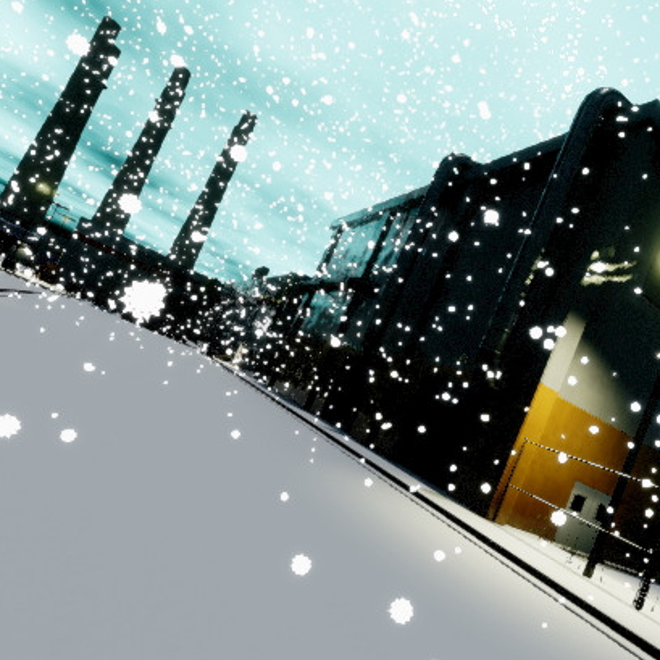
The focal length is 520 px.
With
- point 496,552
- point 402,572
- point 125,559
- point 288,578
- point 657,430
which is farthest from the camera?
point 657,430

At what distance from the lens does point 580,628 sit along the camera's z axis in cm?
855

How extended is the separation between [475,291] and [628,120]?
903 cm

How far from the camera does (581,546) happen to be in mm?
18720

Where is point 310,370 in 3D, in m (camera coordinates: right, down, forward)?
(-1.18, 3.09, 38.32)

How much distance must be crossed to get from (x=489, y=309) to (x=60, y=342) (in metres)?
16.5

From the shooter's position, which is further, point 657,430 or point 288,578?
point 657,430

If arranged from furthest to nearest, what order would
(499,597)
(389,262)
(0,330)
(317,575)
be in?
(389,262) → (0,330) → (499,597) → (317,575)

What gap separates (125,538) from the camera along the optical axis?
550cm

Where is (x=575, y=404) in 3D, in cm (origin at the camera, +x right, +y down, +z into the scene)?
(917, 278, 1798)

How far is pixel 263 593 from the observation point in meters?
5.39

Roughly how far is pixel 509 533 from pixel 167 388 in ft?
41.5

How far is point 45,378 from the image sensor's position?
12.3 meters

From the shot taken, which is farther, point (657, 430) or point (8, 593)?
point (657, 430)

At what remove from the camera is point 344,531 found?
9013 mm

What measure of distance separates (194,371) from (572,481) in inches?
858

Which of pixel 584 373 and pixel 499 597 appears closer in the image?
pixel 499 597

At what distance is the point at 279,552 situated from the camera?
266 inches

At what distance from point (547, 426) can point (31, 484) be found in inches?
634

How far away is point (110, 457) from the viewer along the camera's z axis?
816 centimetres

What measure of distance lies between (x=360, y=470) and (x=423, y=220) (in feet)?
49.5

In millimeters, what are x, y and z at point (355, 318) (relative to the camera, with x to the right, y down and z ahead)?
(1949, -646, 34984)

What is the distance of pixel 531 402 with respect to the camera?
16664 mm
